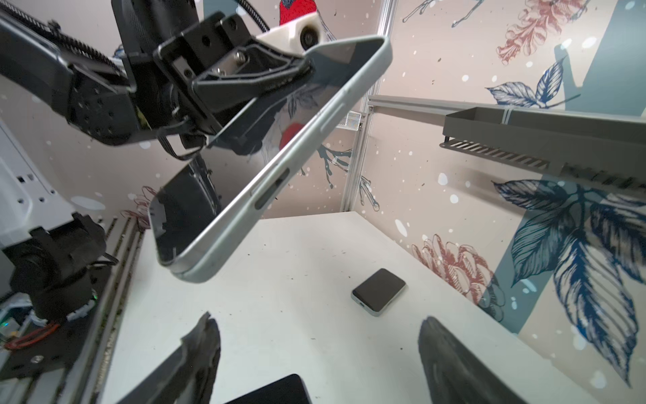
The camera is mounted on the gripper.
Query: I'm trying to tell which is farther from the camera, the pale phone case at pixel column 279, row 175 or pixel column 60, row 236. Answer in JSON.
Result: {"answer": "pixel column 60, row 236"}
Query: I'm trying to tell which is farther from the camera, pixel column 94, row 265 or pixel column 129, row 166. Answer in JSON.
Result: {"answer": "pixel column 129, row 166"}
Query: I'm trying to tell which is farther from the camera, pixel column 564, row 389 or pixel column 370, row 21. Answer in JSON.
Result: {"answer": "pixel column 370, row 21"}
Query: I'm trying to tell which is farther from the camera, pixel column 432, row 65 or pixel column 163, row 13. Answer in JSON.
Result: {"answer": "pixel column 432, row 65"}
Query: Estimate the true distance between pixel column 129, row 166 and the pale phone case at pixel column 279, row 175. In centimeters, please. Answer in JSON.
Result: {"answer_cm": 70.1}
